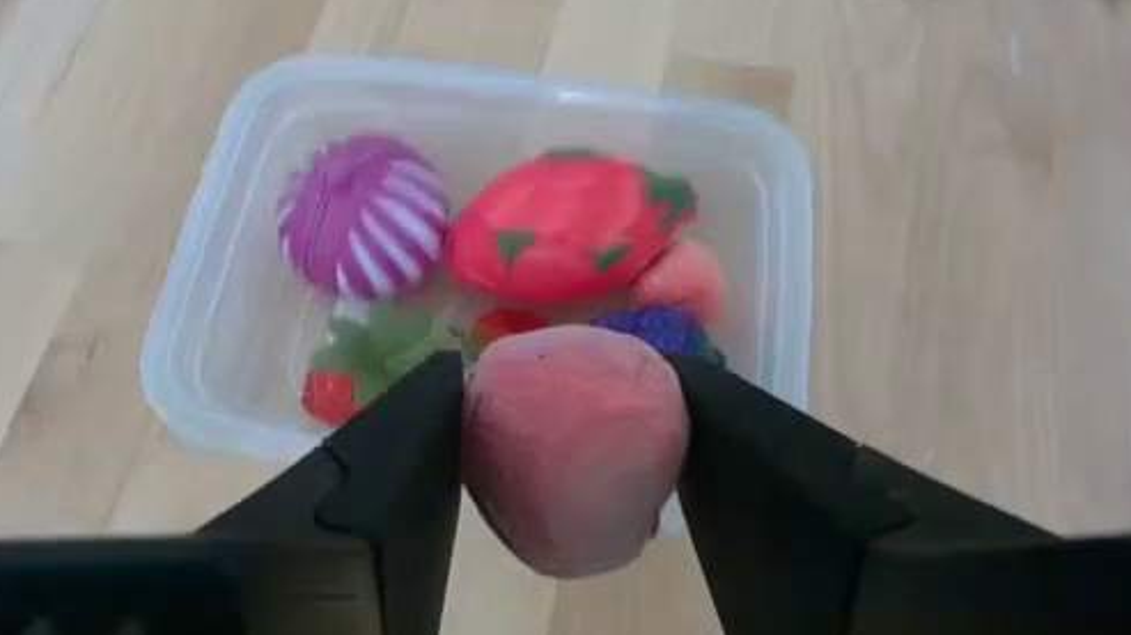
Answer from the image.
the red-pink strawberry-like fruit @ 567,223 depth:
0.211 metres
the magenta striped ball @ 365,214_width:
0.052 metres
range to the magenta striped ball @ 365,214:
0.221 metres
